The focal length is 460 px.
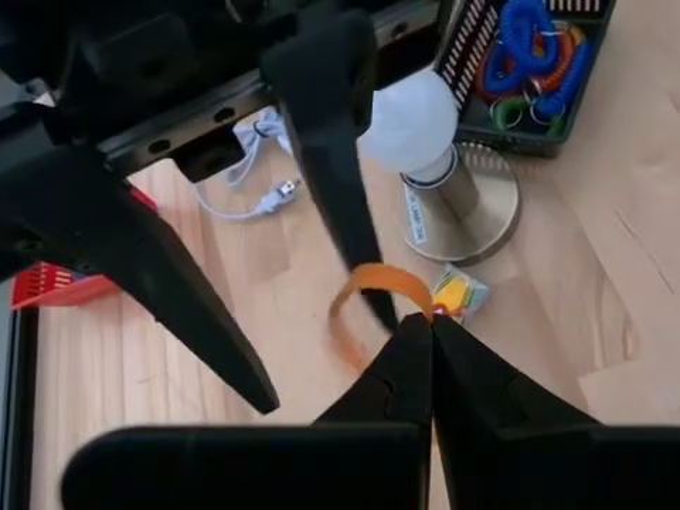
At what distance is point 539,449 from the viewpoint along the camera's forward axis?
43 millimetres

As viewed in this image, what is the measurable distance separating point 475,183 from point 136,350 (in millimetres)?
369

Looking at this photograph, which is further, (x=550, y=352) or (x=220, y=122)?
(x=550, y=352)

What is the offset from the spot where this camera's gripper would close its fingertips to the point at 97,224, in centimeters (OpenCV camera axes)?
(-7.8, -2.7, 0.6)

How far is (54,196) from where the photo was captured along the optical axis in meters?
0.110

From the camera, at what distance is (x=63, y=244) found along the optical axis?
0.372ft

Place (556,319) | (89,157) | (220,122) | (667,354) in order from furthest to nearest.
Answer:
(556,319), (667,354), (220,122), (89,157)

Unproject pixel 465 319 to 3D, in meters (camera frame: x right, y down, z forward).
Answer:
(0.090, 0.046, 0.320)

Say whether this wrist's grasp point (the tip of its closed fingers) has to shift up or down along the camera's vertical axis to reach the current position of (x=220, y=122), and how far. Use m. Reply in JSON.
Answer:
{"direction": "up", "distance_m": 0.060}

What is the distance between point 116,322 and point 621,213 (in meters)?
0.487

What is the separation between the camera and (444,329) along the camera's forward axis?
0.307ft

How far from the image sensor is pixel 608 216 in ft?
0.982

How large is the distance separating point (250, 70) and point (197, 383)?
1.161 feet

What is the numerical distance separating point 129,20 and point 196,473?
0.115 m

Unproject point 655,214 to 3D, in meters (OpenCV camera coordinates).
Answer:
(0.211, -0.027, 0.285)

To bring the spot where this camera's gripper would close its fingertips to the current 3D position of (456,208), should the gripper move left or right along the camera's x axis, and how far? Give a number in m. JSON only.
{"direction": "right", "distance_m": 0.061}

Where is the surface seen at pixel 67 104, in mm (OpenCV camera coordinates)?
(-67, -38, 121)

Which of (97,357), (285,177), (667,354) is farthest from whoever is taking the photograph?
(97,357)

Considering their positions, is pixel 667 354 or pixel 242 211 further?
pixel 242 211

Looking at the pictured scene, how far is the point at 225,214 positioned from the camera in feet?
1.567

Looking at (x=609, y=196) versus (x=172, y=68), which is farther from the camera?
(x=609, y=196)

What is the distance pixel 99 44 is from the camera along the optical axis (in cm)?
11.4

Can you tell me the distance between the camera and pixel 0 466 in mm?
494

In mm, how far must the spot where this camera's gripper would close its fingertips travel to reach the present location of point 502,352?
225

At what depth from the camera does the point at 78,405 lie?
1.629 feet

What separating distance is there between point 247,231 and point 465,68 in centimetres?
24.8
